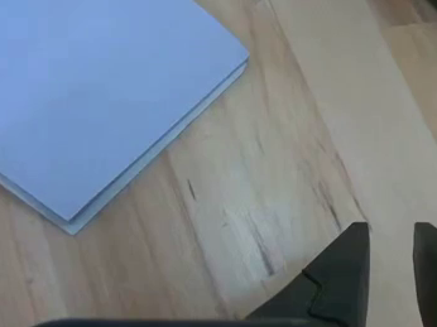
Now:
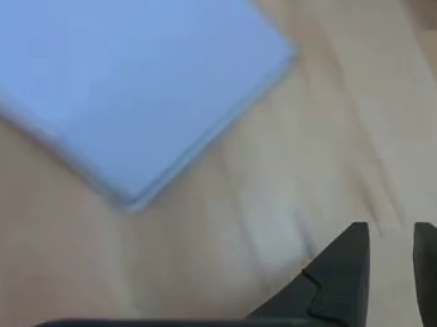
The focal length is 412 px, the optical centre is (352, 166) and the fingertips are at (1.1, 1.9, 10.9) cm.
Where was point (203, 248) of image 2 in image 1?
[151, 265]
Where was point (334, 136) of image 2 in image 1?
[293, 141]
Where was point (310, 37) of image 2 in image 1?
[268, 39]
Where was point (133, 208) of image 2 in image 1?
[69, 229]
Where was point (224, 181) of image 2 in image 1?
[174, 194]
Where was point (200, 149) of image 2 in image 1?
[148, 162]
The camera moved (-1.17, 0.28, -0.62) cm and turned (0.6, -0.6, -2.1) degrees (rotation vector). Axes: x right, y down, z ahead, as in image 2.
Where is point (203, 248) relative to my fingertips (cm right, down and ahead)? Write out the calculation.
Match in image 1: (151, 265)
Lens distortion: small
Without the rotation = (151, 265) rotated by (-0.6, 0.6, 2.1) degrees = (152, 262)
Shift in x = 152 - 203 = -51 px
Pixels from centre = 152 - 352 = -200 px
Depth = (focal length * move right - pixels from centre * move ahead) / shift = (412 * (-1.17) - (-200) * (-0.62)) / (-51) = (-482.04 - 124) / (-51) = -606.04 / (-51) = 11.9 cm
Right of the camera = (x - centre x) * depth / focal length = (203 - 352) * 11.9 / 412 = -4.3 cm
Down from the camera = (y - centre y) * depth / focal length = (248 - 166) * 11.9 / 412 = 2.4 cm
From the fingertips = (right, down, depth) - fingertips = (-4.3, 2.4, 11.9) - (1.1, 1.9, 10.9) = (-5.4, 0.5, 1.0) cm
Between the fingers? no
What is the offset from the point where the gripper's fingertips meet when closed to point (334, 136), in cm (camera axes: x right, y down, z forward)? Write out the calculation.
Match in image 1: (293, 141)
Lens distortion: small
Without the rotation = (293, 141) rotated by (-0.6, 0.6, 2.1) degrees = (298, 143)
Shift in x = 298 - 334 = -36 px
Pixels from centre = 298 - 352 = -54 px
Depth = (focal length * move right - pixels from centre * move ahead) / shift = (412 * (-1.17) - (-54) * (-0.62)) / (-36) = (-482.04 - 33.48) / (-36) = -515.52 / (-36) = 14.3 cm
Right of the camera = (x - centre x) * depth / focal length = (334 - 352) * 14.3 / 412 = -0.6 cm
Down from the camera = (y - centre y) * depth / focal length = (136 - 166) * 14.3 / 412 = -1.0 cm
From the fingertips = (right, down, depth) - fingertips = (-0.6, -1.0, 14.3) - (1.1, 1.9, 10.9) = (-1.7, -2.9, 3.4) cm
Between the fingers? no
